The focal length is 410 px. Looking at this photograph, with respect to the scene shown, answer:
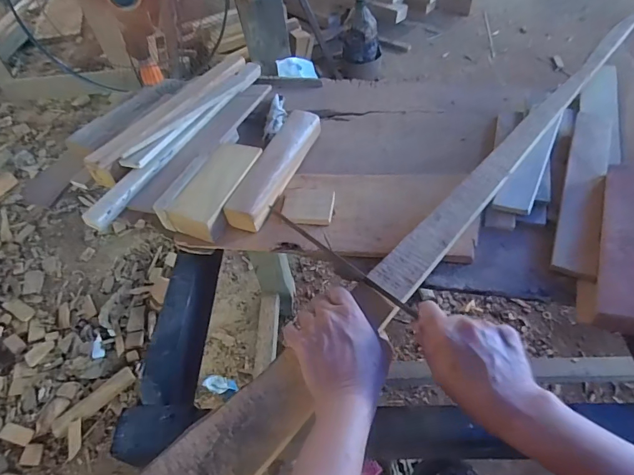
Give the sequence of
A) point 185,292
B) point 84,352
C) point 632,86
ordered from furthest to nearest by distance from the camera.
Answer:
point 84,352, point 632,86, point 185,292

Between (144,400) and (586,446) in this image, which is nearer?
(586,446)

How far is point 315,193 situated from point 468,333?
0.945 ft

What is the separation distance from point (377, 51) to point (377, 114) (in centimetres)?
144.0

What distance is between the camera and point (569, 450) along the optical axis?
301mm

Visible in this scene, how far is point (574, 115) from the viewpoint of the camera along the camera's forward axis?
611 millimetres

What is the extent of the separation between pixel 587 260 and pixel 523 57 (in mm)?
2072

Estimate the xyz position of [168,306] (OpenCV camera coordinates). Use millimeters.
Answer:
(-183, 85, 508)

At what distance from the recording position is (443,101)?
69.8cm

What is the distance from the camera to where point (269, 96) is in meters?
0.724

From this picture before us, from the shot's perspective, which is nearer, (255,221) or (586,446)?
(586,446)

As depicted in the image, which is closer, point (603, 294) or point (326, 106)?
point (603, 294)

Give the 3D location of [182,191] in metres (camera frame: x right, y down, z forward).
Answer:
(-0.179, -0.062, 0.547)

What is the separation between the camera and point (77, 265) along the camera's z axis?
4.830ft

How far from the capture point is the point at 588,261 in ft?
1.451

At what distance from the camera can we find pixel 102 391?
1176 millimetres

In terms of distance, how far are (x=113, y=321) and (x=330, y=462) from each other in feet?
3.953

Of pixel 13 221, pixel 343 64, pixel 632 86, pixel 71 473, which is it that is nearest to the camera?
pixel 632 86

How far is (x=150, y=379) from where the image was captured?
1.464 feet

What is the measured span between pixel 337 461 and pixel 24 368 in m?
1.313

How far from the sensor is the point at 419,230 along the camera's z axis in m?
0.478

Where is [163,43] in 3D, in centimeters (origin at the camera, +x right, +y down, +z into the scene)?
(-63.3, -80.3, 169.9)

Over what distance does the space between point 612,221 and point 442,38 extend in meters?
2.093
